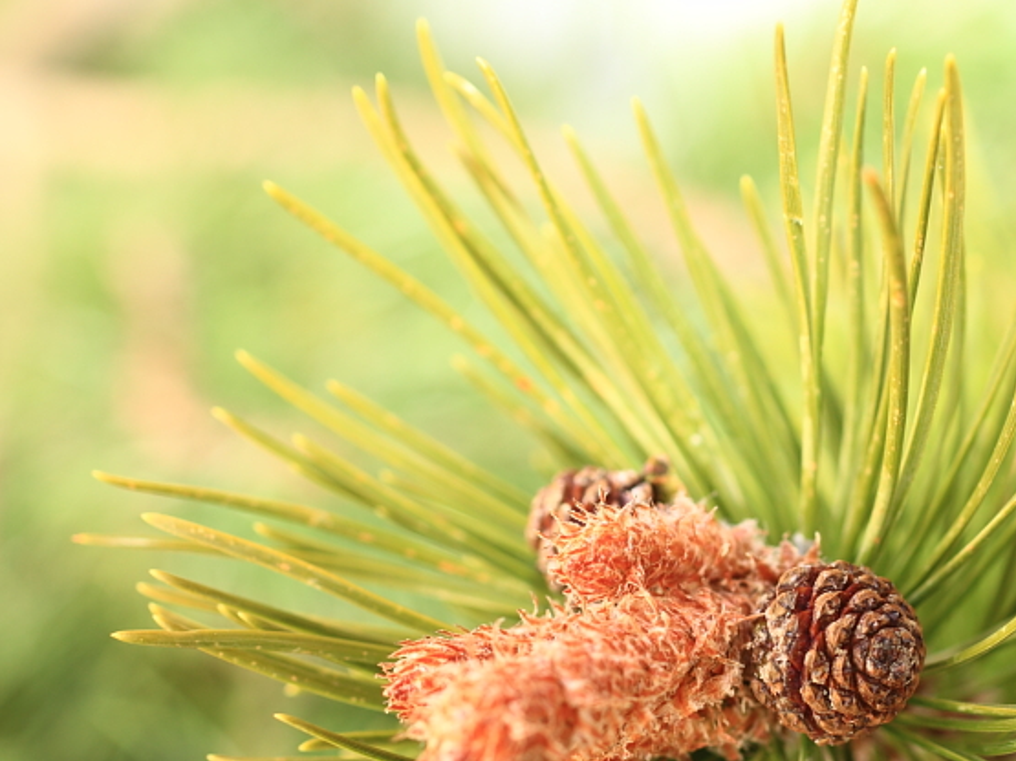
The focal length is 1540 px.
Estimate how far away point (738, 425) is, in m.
0.160
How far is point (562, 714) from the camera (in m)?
0.120
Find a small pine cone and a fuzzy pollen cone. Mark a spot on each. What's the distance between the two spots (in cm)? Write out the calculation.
Small pine cone: at (835, 652), depth ~ 13.5 cm
Fuzzy pollen cone: at (599, 657), depth ~ 12.4 cm
Difference in the image plane ~ 2.0 cm
Depth difference = 13.5 - 12.4 = 1.1 cm
Total distance = sqrt(difference in the image plane**2 + depth difference**2) = sqrt(2.0**2 + 1.1**2) = 2.3 cm
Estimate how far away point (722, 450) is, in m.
0.162
